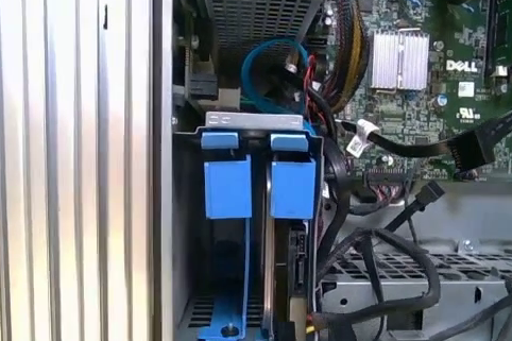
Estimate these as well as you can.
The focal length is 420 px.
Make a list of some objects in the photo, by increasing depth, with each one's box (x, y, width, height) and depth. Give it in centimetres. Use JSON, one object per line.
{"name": "black power cable", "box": [317, 137, 34, 123], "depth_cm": 23.0}
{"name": "black power cable", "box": [307, 87, 30, 53], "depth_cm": 24.7}
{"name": "blue cable", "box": [240, 38, 68, 76], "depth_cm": 24.8}
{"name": "black power cable", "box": [385, 181, 60, 51], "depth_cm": 31.1}
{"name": "silver heat sink", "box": [370, 31, 59, 59], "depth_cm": 32.0}
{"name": "black power cable", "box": [349, 197, 44, 20], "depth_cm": 32.9}
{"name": "black power cable", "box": [403, 161, 18, 84], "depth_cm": 33.6}

